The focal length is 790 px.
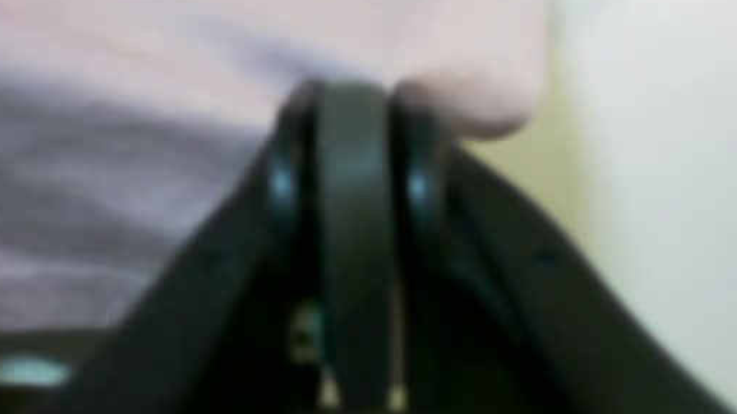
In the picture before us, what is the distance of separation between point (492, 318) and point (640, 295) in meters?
0.161

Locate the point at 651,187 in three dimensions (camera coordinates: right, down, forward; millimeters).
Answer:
(81, -6, 223)

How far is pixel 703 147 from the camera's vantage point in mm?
227

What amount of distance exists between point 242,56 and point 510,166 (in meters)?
0.082

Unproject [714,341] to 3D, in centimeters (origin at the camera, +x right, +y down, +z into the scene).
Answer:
(10.5, 4.1, 23.7)

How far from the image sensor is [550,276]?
0.080 metres

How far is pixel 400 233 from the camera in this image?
94 mm

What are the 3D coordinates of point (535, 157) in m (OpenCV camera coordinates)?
(0.045, -0.013, 0.211)

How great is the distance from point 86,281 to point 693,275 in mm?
169

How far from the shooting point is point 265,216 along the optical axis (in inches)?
3.55

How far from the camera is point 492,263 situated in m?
0.083

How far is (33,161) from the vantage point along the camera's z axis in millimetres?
150

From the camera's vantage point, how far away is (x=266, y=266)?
8.6cm

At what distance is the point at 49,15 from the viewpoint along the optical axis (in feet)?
0.498

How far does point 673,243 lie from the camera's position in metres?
0.228
